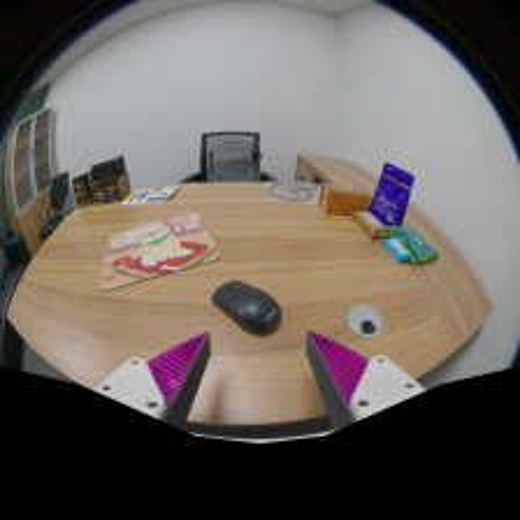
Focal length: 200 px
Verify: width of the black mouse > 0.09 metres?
no
